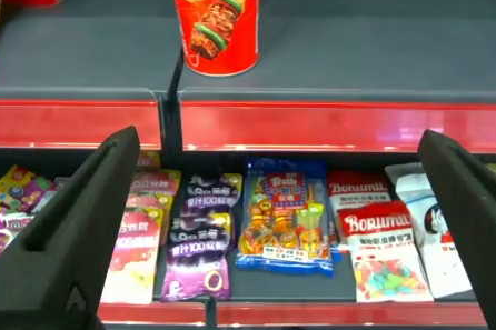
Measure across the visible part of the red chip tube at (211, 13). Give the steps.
Physical span: about 6.0 cm
Endpoints: (178, 13), (257, 13)
Apparent span = 257 - 178 = 79 px
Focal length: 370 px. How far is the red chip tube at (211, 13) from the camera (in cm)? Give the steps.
Distance from the camera = focal length * physical span / apparent span = 370 * 6.0 / 79 = 28.1 cm
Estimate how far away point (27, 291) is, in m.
0.068
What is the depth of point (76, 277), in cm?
8.0
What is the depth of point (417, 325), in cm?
61.9
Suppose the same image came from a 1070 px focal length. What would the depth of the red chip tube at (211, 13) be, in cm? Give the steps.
Distance from the camera = focal length * physical span / apparent span = 1070 * 6.0 / 79 = 81.3 cm
